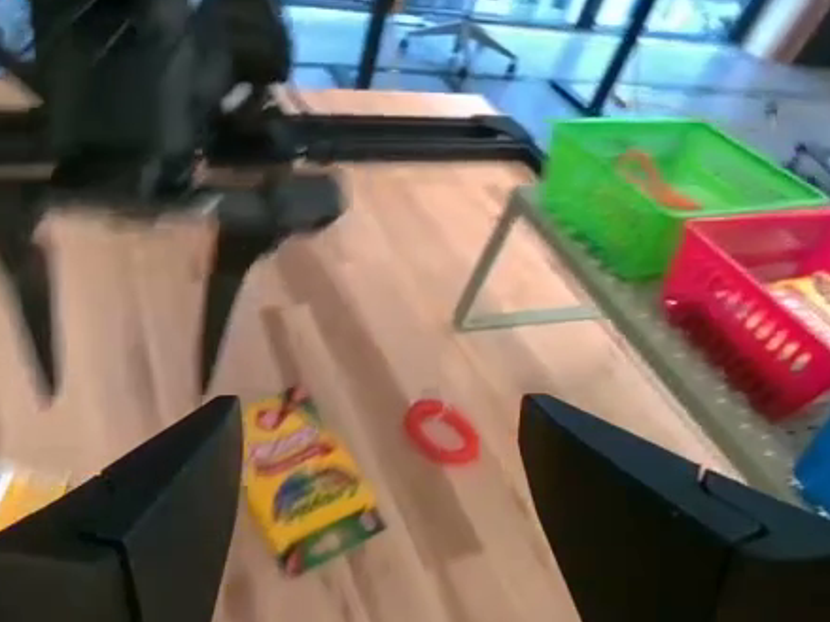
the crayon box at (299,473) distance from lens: 377 millimeters.
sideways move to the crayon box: Left by 34 millimeters.
